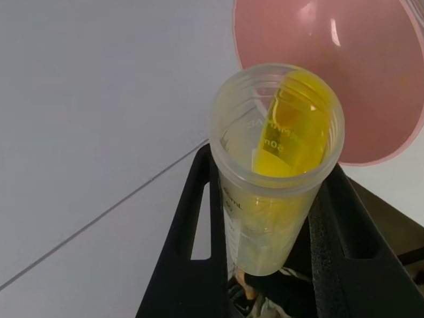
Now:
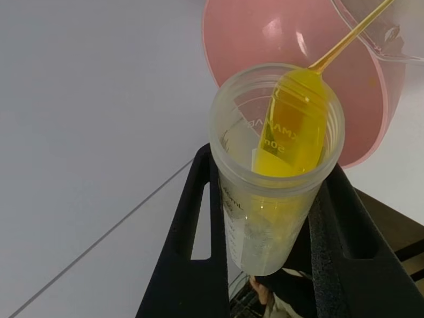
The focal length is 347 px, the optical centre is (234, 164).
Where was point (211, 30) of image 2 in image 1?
[243, 8]
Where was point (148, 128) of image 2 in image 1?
[163, 107]
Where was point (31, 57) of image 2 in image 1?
[54, 16]
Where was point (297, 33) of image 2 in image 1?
[331, 20]
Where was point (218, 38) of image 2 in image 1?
[249, 18]
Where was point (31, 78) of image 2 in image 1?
[52, 38]
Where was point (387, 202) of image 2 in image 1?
[398, 206]
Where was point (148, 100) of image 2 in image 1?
[166, 77]
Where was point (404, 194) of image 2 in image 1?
[418, 198]
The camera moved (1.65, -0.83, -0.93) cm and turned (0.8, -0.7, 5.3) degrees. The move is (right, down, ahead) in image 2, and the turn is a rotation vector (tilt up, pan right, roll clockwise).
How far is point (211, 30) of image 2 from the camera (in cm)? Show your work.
Same point in image 1: (243, 8)
Lens distortion: small
Without the rotation = (243, 8) rotated by (-0.8, 0.7, -5.3) degrees = (233, 13)
Parallax in x = 233 - 211 = 22 px
Pixels from centre = 233 - 234 = -1 px
Depth = (focal length * move right - pixels from centre * move ahead) / parallax = (347 * 1.65 - (-1) * (-0.93)) / 22 = (572.55 - 0.93) / 22 = 571.62 / 22 = 26.0 cm
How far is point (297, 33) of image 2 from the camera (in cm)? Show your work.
Same point in image 1: (331, 20)
Lens distortion: small
Without the rotation = (331, 20) rotated by (-0.8, 0.7, -5.3) degrees = (322, 17)
Parallax in x = 322 - 297 = 25 px
Pixels from centre = 322 - 234 = 88 px
Depth = (focal length * move right - pixels from centre * move ahead) / parallax = (347 * 1.65 - 88 * (-0.93)) / 25 = (572.55 - (-81.84)) / 25 = 654.39 / 25 = 26.2 cm
